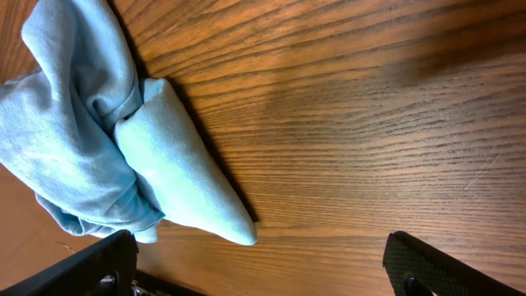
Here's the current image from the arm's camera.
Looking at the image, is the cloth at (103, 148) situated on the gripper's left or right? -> That's left.
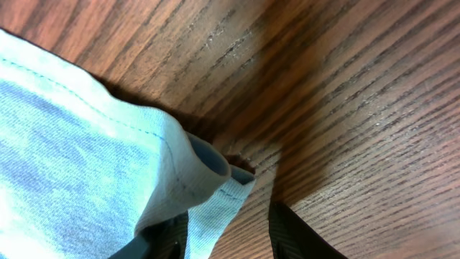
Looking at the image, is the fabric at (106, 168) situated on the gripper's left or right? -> That's left.
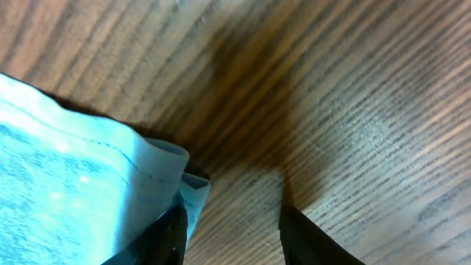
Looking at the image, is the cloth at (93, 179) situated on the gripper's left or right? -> That's left.
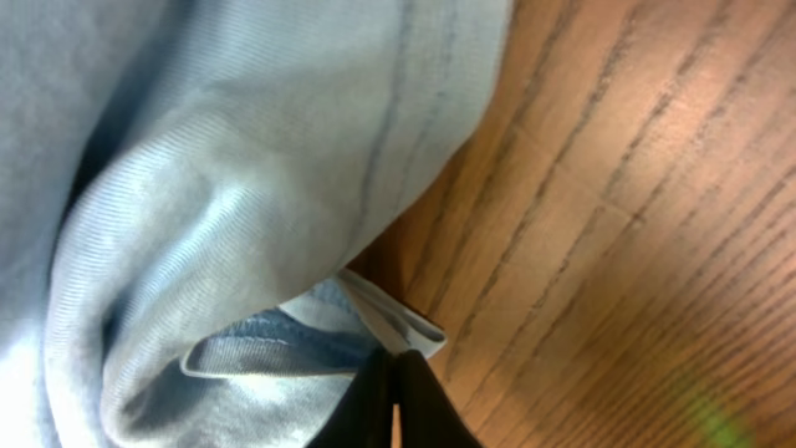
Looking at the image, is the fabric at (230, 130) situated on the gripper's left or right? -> That's left.
